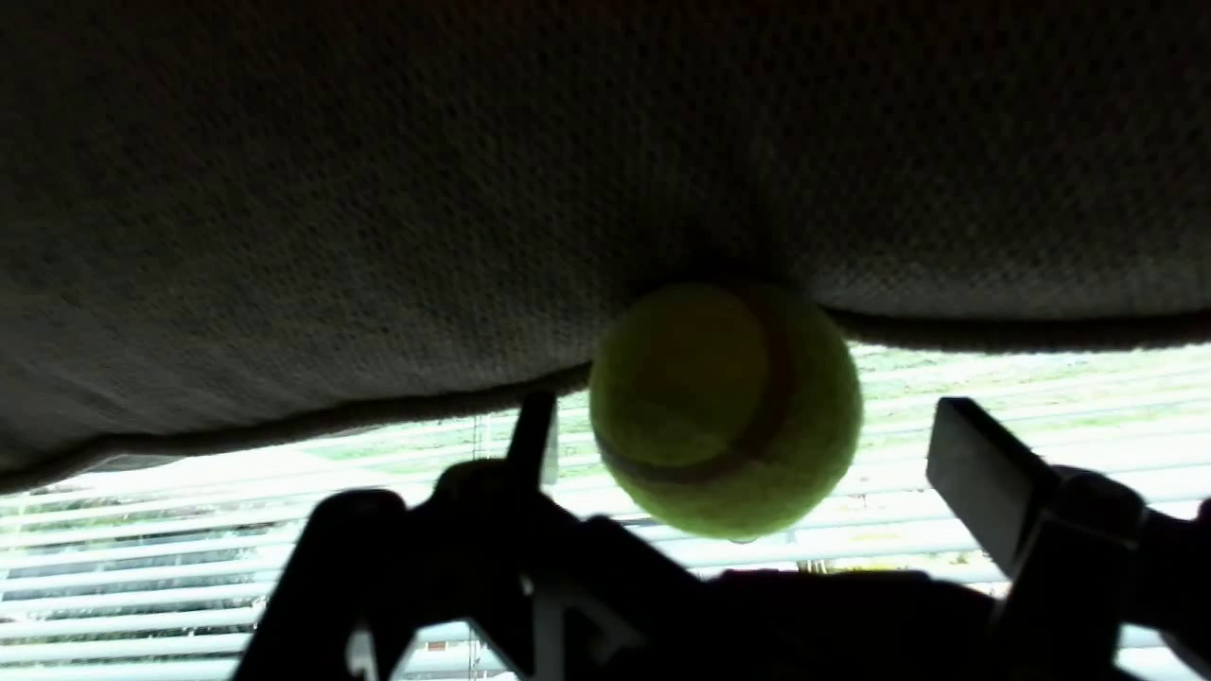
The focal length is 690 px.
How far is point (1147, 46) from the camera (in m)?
0.099
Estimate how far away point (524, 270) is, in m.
0.152
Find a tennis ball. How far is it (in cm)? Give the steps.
Location: (725, 393)
Opposite edges: (589, 411), (861, 411)
Apparent size = 861 - 589 = 272 px
Physical size ~ 5.8 cm
Distance from the camera = focal length * physical size / apparent size = 690 * 5.8 / 272 = 14.7 cm
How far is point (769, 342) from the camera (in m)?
0.139
